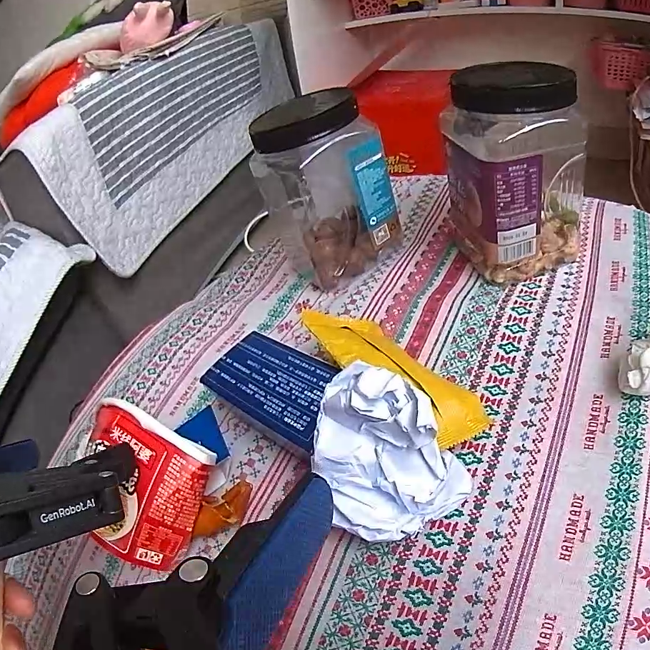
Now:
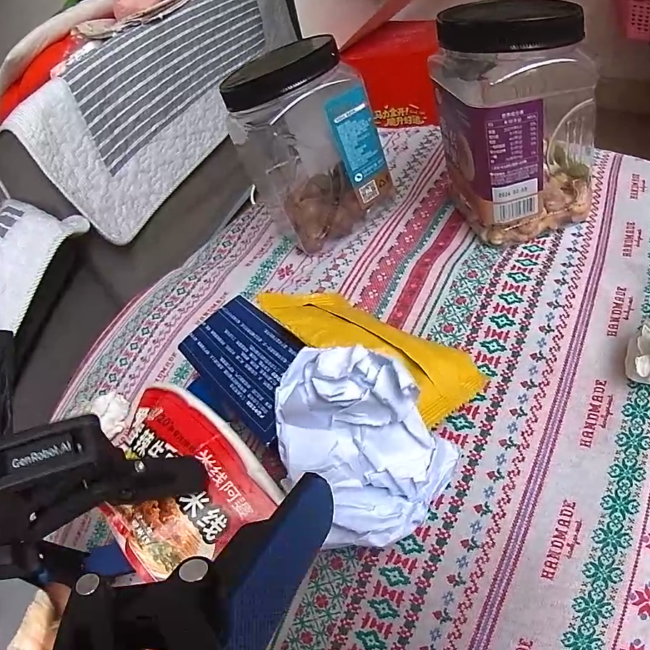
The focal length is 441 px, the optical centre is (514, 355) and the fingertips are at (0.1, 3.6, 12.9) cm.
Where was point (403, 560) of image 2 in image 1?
[435, 552]
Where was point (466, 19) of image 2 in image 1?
[476, 82]
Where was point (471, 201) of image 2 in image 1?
[476, 244]
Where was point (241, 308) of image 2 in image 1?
[259, 341]
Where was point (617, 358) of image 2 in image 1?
[611, 376]
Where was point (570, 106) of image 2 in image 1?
[564, 160]
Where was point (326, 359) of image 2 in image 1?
[366, 376]
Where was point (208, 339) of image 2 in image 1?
[231, 370]
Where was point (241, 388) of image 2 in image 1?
[276, 408]
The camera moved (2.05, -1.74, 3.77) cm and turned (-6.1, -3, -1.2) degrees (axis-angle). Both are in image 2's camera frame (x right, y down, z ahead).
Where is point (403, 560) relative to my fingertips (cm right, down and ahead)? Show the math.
In image 1: (435, 552)
Lens distortion: noticeable, but triangulation still works here
With the camera's turn undone = (435, 552) rotated by (6.1, 3, 1.2) degrees = (458, 495)
Shift in y = 495 − 560 = -65 px
Pixels from centre = 495 − 355 = 140 px
Depth = (focal length × move down − pixels from centre × move ahead) / shift = (441 × (-1.74) − 140 × 3.77) / (-65) = (-767.34 − 527.8) / (-65) = -1295.14 / (-65) = 19.9 cm
Right of the camera ≈ -5.5 cm
Down from the camera ≈ 10.2 cm
From the fingertips = (right, down, depth) − fingertips = (-5.5, 10.2, 19.9) − (0.1, 3.6, 12.9) = (-5.6, 6.6, 7.0) cm
Between the fingers? no
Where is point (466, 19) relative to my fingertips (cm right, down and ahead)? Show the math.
In image 1: (476, 82)
Lens distortion: too large to triangulate
Depth ≈ 19.8 cm
Right of the camera ≈ -2.8 cm
Down from the camera ≈ -19.3 cm
From the fingertips = (right, down, depth) − fingertips = (-2.8, -19.3, 19.8) − (0.1, 3.6, 12.9) = (-2.9, -22.9, 6.9) cm
Between the fingers? no
